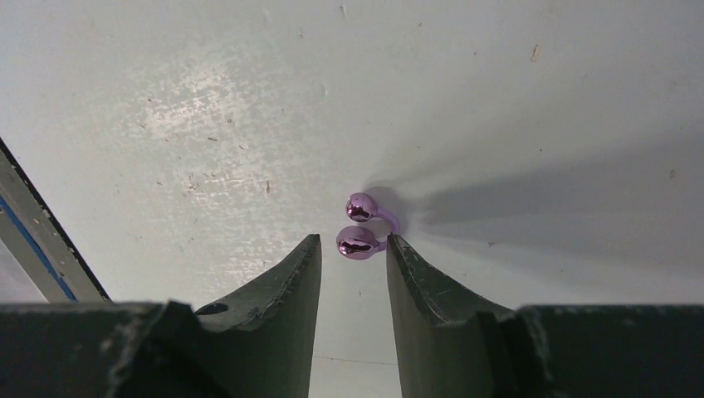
Q1. Is point (389, 70) more remote from the camera than point (334, 363)? Write 1 for yes and 0 for no.
A1. 0

Q2. i need the depth for point (461, 253)
Measure in inches.
A2. about 5.9 inches

Q3. Next, the distance between point (370, 191) and point (190, 79). Measure in inches.
A3. about 4.0 inches

